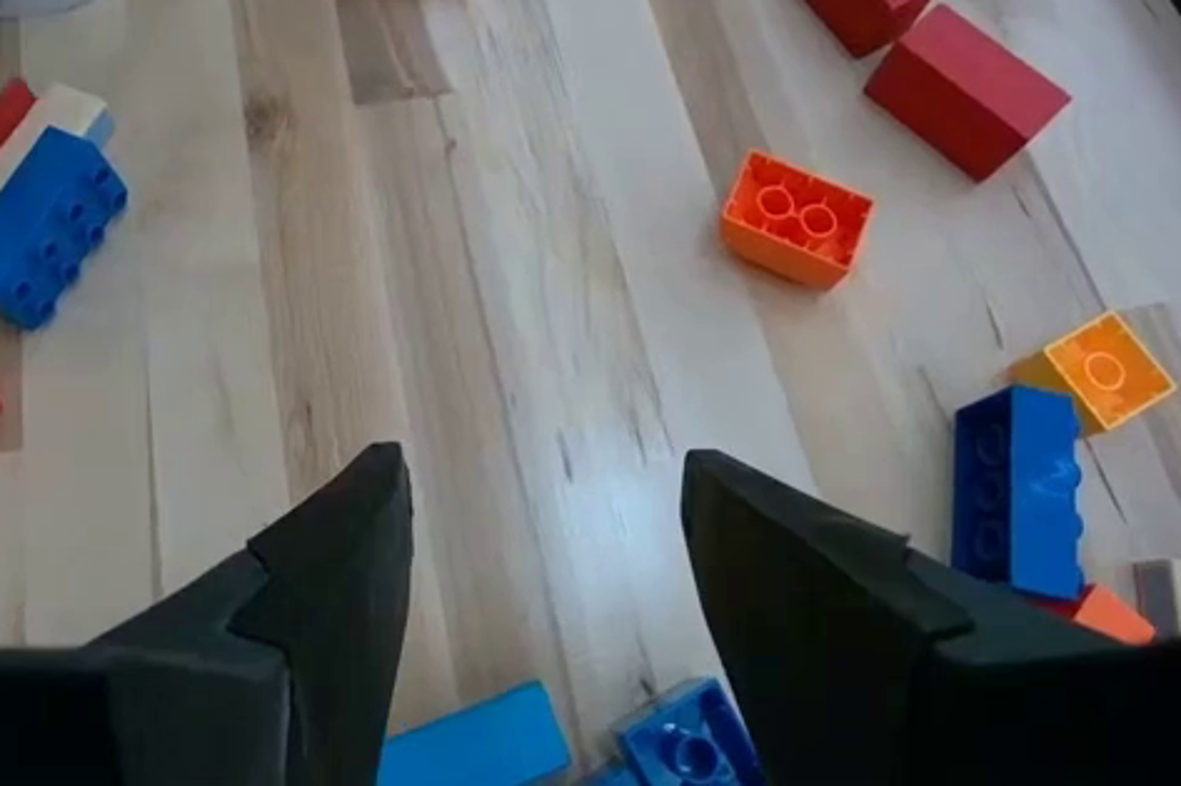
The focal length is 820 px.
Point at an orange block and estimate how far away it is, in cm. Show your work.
Pixel: (797, 215)
Opposite edges: (729, 195), (857, 250)
Apparent span = √((857 - 729)² + (250 - 195)²) = 139 px
Physical span ≈ 4.9 cm
Depth = focal length · physical span / apparent span = 820 · 4.9 / 139 = 28.9 cm
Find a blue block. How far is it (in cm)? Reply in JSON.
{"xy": [13, 263], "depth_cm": 26.8}
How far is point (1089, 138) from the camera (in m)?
0.329
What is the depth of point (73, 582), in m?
0.261
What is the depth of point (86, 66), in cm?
33.2
